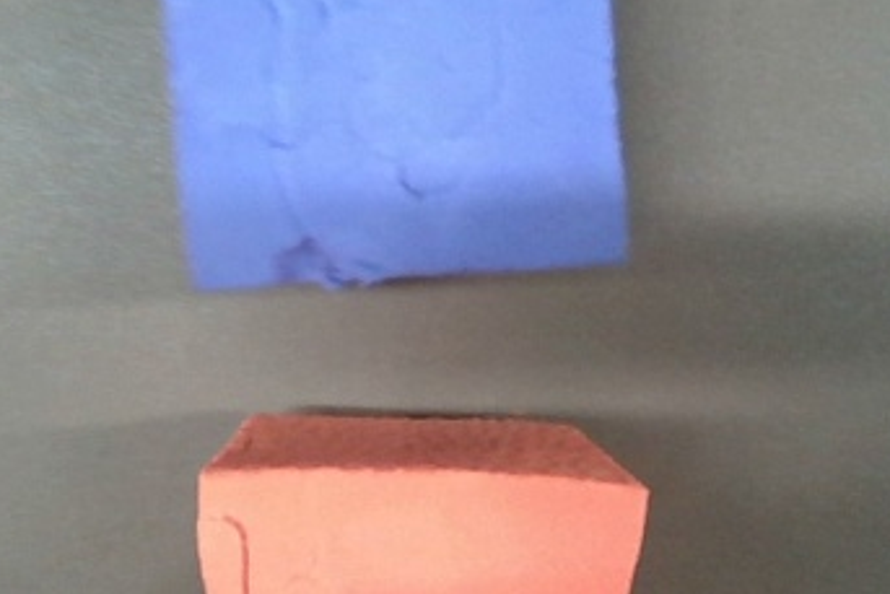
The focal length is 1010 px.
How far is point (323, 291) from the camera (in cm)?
20.0
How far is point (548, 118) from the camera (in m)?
0.14
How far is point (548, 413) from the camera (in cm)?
20.3
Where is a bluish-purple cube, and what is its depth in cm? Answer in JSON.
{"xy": [390, 11], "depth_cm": 13.6}
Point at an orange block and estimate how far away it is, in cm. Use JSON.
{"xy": [419, 579], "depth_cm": 13.3}
